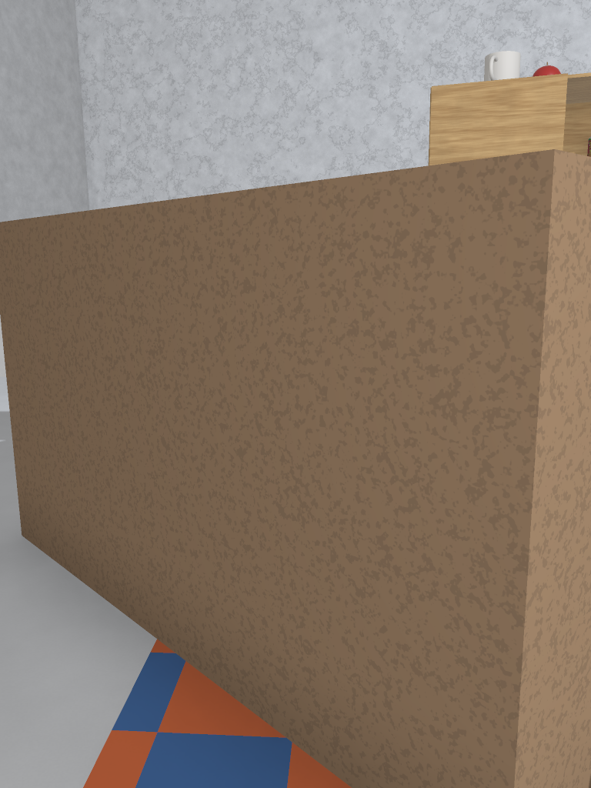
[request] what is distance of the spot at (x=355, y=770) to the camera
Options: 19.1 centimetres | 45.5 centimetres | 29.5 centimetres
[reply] 19.1 centimetres
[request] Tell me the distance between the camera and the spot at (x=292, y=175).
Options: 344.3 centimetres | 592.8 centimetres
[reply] 344.3 centimetres
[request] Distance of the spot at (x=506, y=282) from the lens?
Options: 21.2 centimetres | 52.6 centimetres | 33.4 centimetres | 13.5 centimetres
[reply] 13.5 centimetres
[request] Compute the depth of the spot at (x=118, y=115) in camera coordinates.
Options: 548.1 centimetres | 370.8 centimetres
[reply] 370.8 centimetres
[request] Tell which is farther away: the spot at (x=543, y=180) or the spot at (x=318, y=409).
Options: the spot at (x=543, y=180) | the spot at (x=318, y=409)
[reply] the spot at (x=318, y=409)
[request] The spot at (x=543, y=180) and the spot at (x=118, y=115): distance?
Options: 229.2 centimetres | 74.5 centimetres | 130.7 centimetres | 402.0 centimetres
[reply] 402.0 centimetres
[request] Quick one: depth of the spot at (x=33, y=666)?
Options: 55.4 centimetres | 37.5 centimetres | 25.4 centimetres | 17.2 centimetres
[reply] 25.4 centimetres
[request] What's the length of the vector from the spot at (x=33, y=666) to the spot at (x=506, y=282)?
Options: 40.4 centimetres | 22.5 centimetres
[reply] 22.5 centimetres
